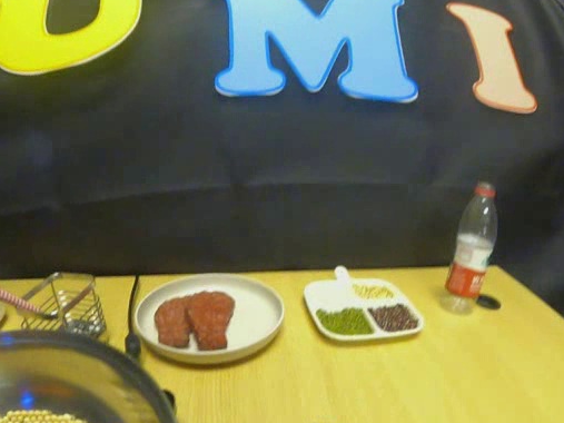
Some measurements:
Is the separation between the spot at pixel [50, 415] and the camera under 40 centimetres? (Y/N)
Y.

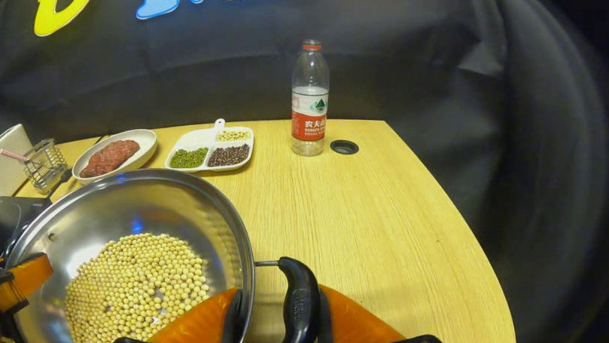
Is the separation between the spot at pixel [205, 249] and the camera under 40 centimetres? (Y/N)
Y.

